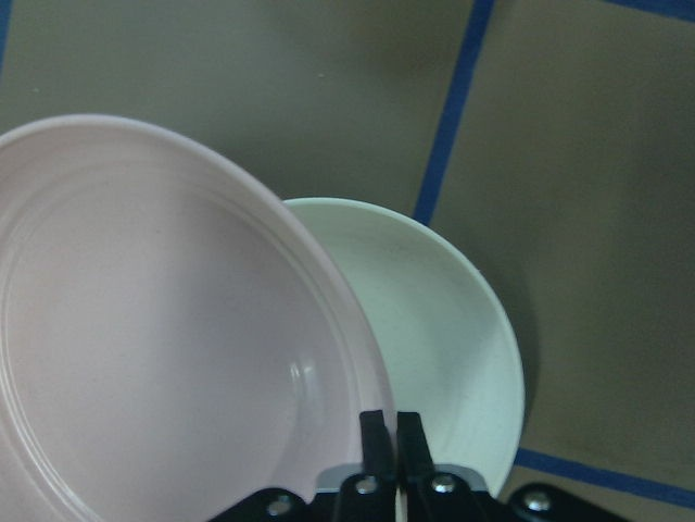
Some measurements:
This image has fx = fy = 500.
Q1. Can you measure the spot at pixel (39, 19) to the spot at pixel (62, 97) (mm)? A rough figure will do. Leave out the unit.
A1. 42

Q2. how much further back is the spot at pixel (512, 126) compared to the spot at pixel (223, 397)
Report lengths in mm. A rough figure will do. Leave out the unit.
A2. 62

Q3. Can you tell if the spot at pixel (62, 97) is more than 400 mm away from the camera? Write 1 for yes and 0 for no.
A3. 0

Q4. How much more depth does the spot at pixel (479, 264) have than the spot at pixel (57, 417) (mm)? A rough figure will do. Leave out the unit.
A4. 57

